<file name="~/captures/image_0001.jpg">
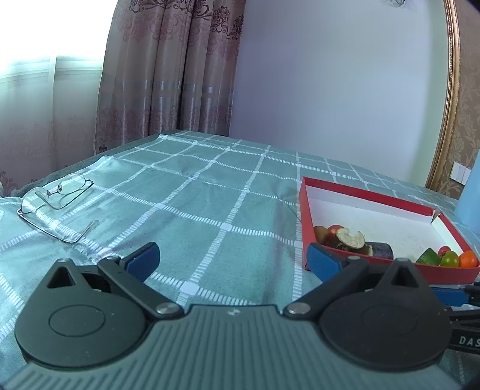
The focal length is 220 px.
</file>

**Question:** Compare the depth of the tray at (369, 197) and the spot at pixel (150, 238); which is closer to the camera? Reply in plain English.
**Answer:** Should be the spot at pixel (150, 238).

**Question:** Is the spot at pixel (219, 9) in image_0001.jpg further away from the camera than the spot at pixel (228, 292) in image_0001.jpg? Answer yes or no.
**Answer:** yes

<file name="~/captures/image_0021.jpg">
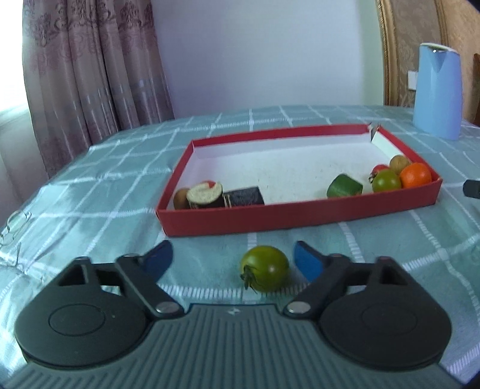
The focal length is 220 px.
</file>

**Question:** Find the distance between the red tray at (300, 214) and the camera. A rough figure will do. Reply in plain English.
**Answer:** I'd estimate 19 centimetres.

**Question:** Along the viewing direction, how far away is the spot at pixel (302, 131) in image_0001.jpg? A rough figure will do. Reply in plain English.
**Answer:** Around 118 centimetres.

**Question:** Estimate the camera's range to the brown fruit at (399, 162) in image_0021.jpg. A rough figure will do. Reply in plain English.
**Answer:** Approximately 23 centimetres.

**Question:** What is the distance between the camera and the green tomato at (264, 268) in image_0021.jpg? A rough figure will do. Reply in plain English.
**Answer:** The camera is 14 centimetres from the green tomato at (264, 268) in image_0021.jpg.

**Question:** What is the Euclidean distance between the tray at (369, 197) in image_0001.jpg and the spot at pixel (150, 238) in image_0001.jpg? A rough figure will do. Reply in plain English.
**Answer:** It comes to 35 centimetres.

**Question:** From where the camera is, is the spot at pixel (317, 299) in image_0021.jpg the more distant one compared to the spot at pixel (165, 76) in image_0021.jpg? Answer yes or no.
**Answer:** no

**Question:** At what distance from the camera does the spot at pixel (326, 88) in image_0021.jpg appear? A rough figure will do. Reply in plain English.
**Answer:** Around 99 centimetres.

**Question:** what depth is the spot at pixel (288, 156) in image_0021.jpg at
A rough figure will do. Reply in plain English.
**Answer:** Maybe 32 centimetres.

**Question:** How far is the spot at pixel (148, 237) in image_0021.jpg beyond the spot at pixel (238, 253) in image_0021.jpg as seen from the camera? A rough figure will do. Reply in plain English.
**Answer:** Roughly 3 centimetres farther from the camera.

